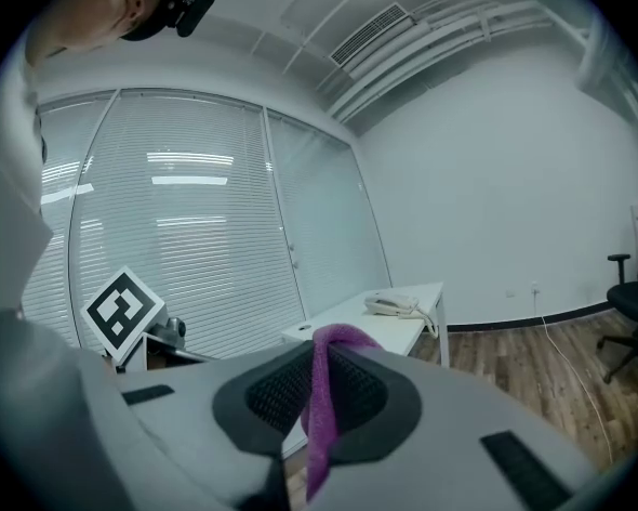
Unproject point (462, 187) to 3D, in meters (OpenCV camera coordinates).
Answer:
(1.364, -0.650, 1.196)

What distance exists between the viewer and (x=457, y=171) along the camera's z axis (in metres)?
1.196

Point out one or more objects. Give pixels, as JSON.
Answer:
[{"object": "cloth", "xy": [323, 395]}]

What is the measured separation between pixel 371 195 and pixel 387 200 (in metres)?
0.207

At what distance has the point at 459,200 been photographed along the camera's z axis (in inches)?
48.69

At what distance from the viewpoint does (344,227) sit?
1370 millimetres

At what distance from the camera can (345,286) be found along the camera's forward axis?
1.225 m

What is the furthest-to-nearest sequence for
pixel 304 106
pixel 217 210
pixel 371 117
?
pixel 371 117 → pixel 304 106 → pixel 217 210

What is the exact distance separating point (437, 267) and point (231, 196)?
1.839m

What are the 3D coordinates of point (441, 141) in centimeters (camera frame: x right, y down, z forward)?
(125.7, -117.9, 124.1)

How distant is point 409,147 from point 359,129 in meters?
0.817

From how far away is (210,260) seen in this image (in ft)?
2.235

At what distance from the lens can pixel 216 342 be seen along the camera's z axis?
615 mm

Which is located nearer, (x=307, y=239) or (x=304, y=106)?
(x=307, y=239)

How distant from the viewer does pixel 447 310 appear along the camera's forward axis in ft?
4.673

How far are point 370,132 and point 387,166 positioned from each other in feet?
1.980

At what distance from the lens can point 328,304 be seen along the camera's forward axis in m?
1.072
